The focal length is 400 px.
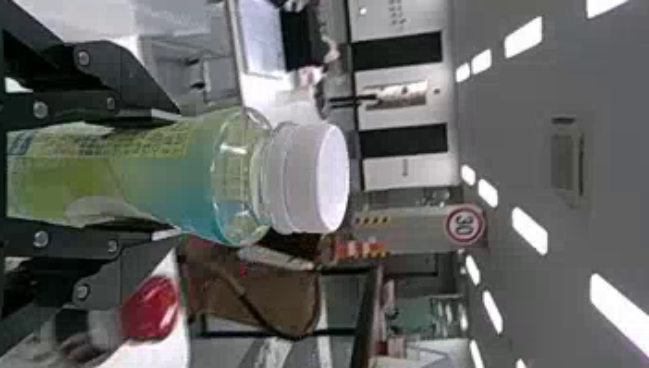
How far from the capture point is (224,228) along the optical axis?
0.417 feet

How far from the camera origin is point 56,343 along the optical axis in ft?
0.893

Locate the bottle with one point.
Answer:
(195, 174)

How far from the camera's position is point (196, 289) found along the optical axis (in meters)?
1.353

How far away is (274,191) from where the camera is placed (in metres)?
0.123

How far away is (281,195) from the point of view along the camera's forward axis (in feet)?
0.404

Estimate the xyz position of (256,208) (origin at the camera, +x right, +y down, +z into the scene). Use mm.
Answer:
(-21, 7, 126)

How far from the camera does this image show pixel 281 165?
12.3cm

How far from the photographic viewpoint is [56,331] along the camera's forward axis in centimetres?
27.2

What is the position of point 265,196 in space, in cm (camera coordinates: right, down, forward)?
(-1.8, 0.4, 12.4)

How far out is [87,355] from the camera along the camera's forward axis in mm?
277
